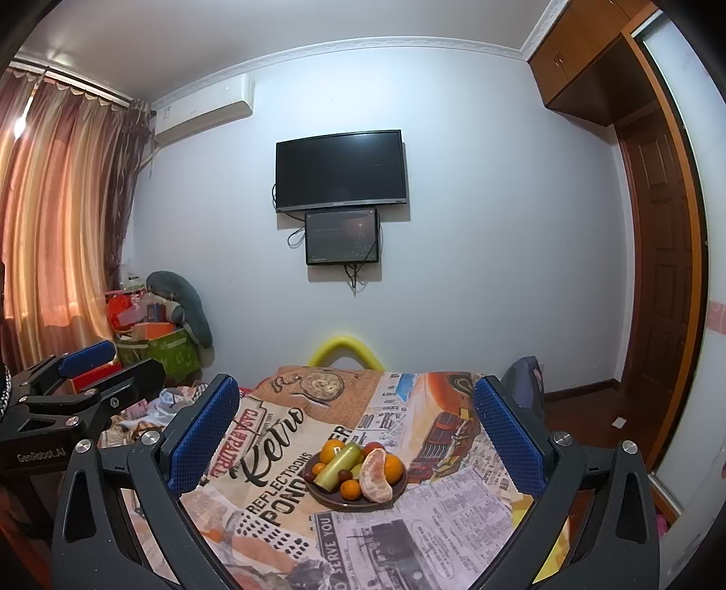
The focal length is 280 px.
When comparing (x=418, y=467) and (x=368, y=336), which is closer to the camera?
(x=418, y=467)

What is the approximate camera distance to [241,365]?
5.554 ft

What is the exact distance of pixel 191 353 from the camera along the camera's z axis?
1590 millimetres

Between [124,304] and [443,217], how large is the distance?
2.04 m

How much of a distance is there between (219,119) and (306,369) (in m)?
1.75

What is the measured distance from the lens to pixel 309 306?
159.2cm

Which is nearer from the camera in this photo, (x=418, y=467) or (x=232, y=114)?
(x=418, y=467)

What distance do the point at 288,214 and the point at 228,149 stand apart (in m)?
0.67

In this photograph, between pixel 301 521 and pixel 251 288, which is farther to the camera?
pixel 251 288

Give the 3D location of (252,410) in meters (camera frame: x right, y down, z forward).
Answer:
(-0.268, 0.289, 0.662)

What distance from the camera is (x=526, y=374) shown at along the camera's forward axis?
1.30m

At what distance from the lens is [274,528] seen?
31.7 cm

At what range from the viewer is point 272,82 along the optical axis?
1.42m

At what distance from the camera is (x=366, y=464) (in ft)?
1.39

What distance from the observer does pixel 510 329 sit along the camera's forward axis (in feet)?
4.83

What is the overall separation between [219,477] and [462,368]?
144.1cm

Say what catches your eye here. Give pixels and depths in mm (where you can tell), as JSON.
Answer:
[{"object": "heaped plate", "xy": [331, 498], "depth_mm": 383}, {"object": "peeled orange", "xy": [375, 477], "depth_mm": 399}, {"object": "curtain", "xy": [59, 218]}]

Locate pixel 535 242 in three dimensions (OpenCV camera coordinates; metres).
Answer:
(1.069, -0.343, 1.385)
